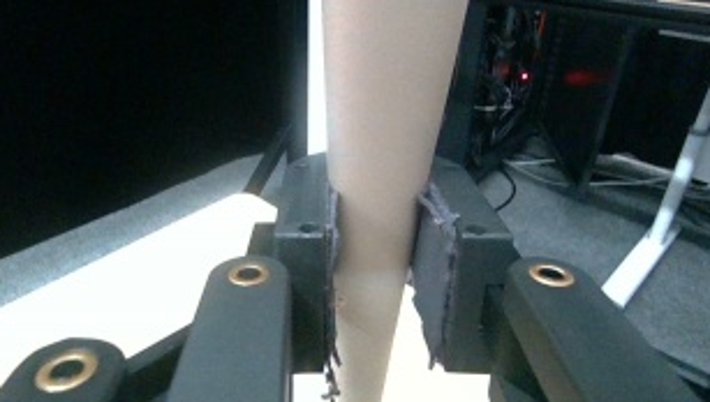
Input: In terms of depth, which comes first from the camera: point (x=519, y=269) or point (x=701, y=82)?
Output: point (x=519, y=269)
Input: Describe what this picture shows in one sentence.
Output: A black robotic gripper with padded jaws is closed around a smooth, pale beige cylindrical object, with a grey carpet, a bright white surface and dark equipment with cables and a red light behind it.
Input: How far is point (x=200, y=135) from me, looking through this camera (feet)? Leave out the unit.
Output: 5.2
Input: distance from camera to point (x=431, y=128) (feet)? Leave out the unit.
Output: 0.3
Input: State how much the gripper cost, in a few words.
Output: Can't tell from the photo.
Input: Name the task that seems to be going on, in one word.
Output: Grasping
